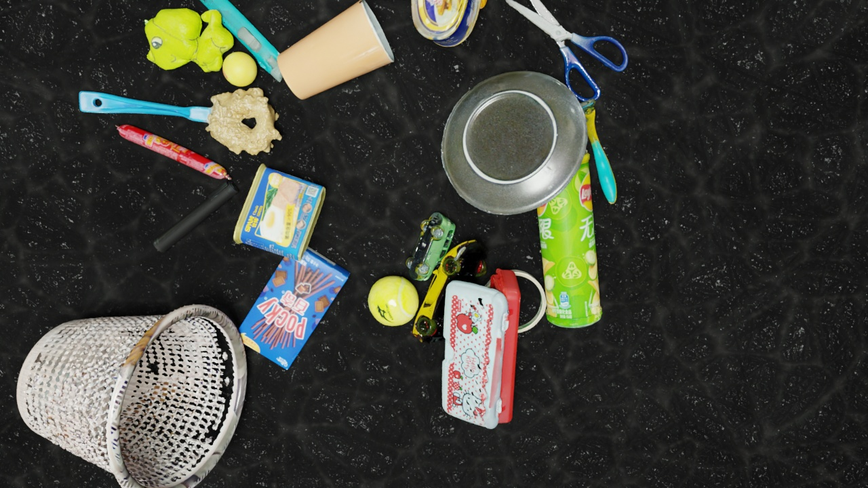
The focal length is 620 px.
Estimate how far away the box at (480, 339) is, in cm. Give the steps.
Edges: (498, 269), (490, 429)
Actual size ~ 20.3 cm
Size in pixels = sqrt((498 - 490)**2 + (429 - 269)**2) = 160 px
Depth = focal length * actual size / size in pixels = 620 * 20.3 / 160 = 78.7 cm
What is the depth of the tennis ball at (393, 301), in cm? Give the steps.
Edges: (367, 301), (419, 301)
Actual size ~ 6.7 cm
Size in pixels = 419 - 367 = 52 px
Depth = focal length * actual size / size in pixels = 620 * 6.7 / 52 = 79.9 cm
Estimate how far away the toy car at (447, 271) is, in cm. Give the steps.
Edges: (480, 242), (414, 335)
Actual size ~ 14.7 cm
Size in pixels = sqrt((480 - 414)**2 + (335 - 242)**2) = 114 px
Depth = focal length * actual size / size in pixels = 620 * 14.7 / 114 = 79.9 cm
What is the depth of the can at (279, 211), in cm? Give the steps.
Edges: (293, 176), (266, 251)
Actual size ~ 9.9 cm
Size in pixels = sqrt((293 - 266)**2 + (251 - 176)**2) = 80 px
Depth = focal length * actual size / size in pixels = 620 * 9.9 / 80 = 76.7 cm
